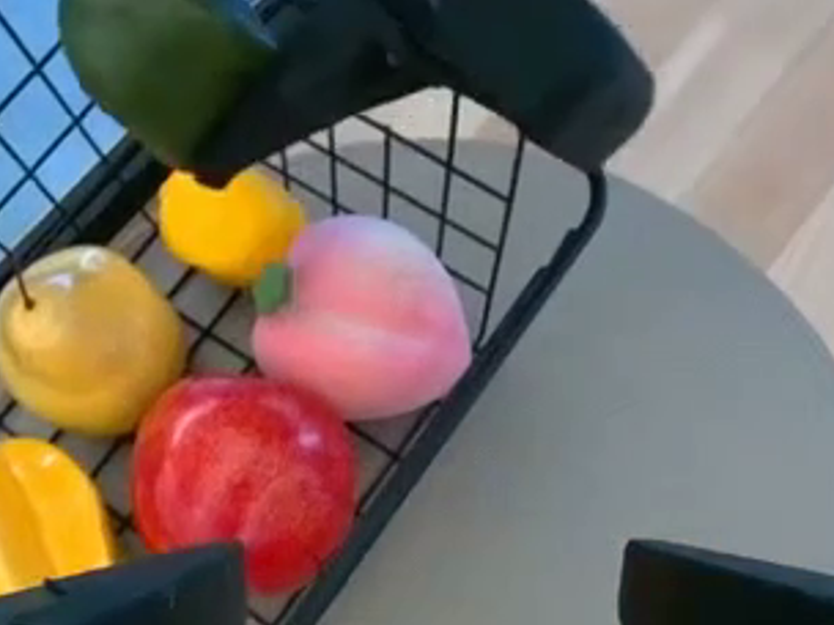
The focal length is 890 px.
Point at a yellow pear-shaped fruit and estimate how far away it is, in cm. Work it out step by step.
Pixel: (89, 344)
Opposite edges: (23, 404), (147, 280)
Apparent size = √((147 − 23)² + (404 − 280)²) = 175 px
Actual size ≈ 6.7 cm
Distance = focal length × actual size ÷ apparent size = 890 × 6.7 ÷ 175 = 34.1 cm
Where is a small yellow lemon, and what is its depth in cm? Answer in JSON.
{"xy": [226, 220], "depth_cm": 36.3}
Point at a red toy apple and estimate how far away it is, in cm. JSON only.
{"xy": [248, 475], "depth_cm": 30.1}
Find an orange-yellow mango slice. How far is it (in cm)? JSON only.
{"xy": [17, 527], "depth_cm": 32.2}
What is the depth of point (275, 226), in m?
0.37
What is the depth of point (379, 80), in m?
0.23
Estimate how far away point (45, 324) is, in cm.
31.6
